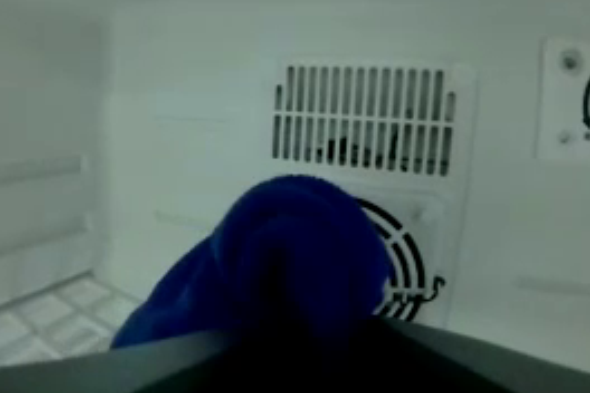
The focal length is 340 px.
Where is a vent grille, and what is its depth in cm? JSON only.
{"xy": [367, 117], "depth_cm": 15.2}
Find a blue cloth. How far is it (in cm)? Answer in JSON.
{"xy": [293, 266], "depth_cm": 9.5}
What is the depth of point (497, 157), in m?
0.137
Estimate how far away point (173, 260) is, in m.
0.194
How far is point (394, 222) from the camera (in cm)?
14.3
